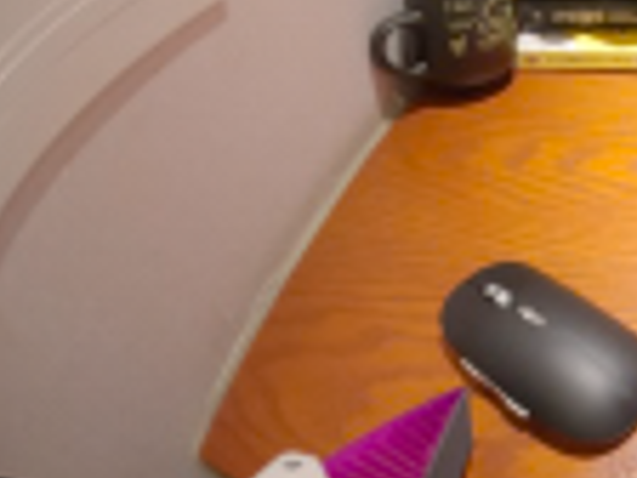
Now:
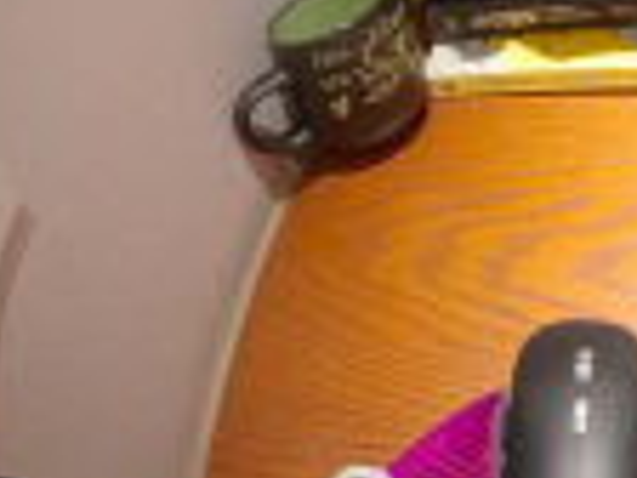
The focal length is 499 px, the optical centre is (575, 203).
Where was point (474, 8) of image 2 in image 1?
[556, 6]
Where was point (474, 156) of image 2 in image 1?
[551, 103]
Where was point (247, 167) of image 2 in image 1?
[370, 82]
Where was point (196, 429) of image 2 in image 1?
[279, 260]
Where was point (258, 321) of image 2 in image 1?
[358, 192]
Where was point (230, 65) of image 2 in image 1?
[374, 1]
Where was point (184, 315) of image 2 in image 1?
[302, 162]
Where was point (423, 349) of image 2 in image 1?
[507, 207]
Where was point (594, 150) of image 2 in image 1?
out of view
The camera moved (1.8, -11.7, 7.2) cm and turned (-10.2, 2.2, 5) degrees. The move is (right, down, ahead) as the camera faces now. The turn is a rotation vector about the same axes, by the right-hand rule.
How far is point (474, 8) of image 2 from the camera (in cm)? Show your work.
Same point in image 1: (556, 6)
Lens distortion: too large to triangulate
Depth ≈ 31.9 cm
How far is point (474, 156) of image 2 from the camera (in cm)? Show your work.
Same point in image 1: (551, 103)
Lens distortion: small
Without the rotation = (551, 103) rotated by (10.2, -2.2, -5) degrees = (517, 9)
Disparity in y = 9 − 156 = -147 px
Pixels from centre = 9 − 203 = -194 px
Depth = (focal length × move down − pixels from centre × move ahead) / disparity = (499 × (-11.7) − (-194) × 7.2) / (-147) = (-5838.3 − (-1396.8)) / (-147) = -4441.5 / (-147) = 30.2 cm
